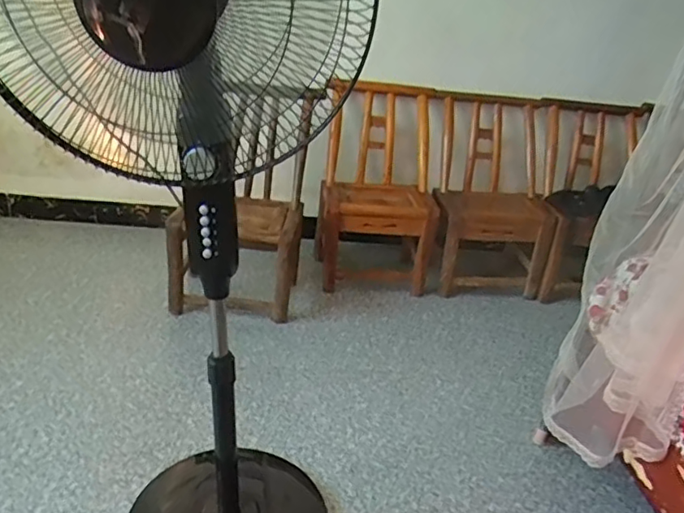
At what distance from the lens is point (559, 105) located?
6.176 ft

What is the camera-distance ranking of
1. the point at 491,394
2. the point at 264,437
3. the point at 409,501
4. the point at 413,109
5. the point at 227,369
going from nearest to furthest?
the point at 227,369 → the point at 409,501 → the point at 264,437 → the point at 491,394 → the point at 413,109

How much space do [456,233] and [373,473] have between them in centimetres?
88.7

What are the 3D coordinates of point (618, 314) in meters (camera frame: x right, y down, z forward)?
(0.548, 0.115, 1.129)

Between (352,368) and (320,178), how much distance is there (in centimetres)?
74.9

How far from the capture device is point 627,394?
3.328ft

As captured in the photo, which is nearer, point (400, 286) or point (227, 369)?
point (227, 369)

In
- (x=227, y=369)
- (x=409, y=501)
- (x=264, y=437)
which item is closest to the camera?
(x=227, y=369)

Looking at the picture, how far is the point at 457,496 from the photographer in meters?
1.165

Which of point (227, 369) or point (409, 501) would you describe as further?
point (409, 501)

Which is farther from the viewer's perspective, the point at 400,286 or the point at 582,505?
the point at 400,286

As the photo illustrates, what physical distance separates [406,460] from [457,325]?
60.1cm

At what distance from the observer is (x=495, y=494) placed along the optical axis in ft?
3.892

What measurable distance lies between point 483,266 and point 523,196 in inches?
16.57

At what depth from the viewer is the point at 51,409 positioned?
127.4cm

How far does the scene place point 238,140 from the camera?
0.718 m

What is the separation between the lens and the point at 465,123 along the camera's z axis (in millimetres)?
1886

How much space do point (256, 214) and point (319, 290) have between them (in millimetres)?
362

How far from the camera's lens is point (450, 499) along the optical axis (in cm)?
115.8

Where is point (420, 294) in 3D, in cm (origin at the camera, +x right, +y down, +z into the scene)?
(26.4, 12.7, 191.8)

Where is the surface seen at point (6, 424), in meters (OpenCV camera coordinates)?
(-0.713, 0.358, 1.209)

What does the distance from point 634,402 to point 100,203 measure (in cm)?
177.2

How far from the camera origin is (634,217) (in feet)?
3.446
